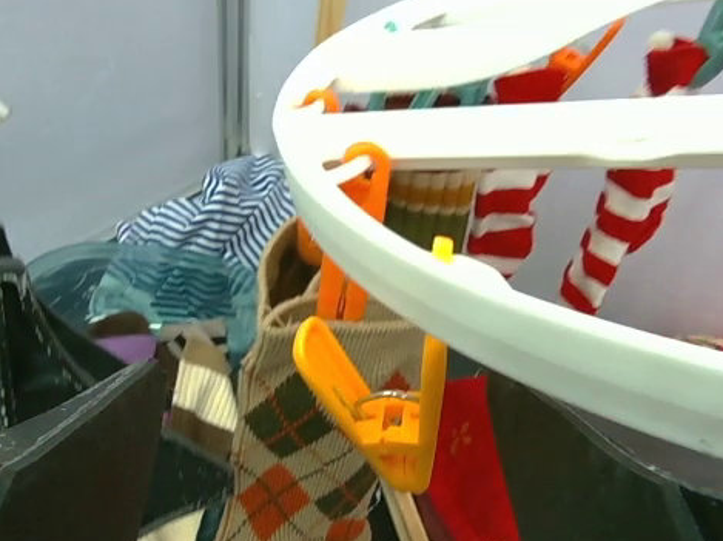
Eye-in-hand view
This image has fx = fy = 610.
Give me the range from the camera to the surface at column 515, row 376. About 12.0 centimeters
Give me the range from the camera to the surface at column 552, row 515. About 10.3 centimeters
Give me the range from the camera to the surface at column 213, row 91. About 81.1 centimeters
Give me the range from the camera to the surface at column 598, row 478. About 8.7 centimeters
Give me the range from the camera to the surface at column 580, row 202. About 62.7 centimeters
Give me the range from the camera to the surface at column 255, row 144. About 89.3 centimeters
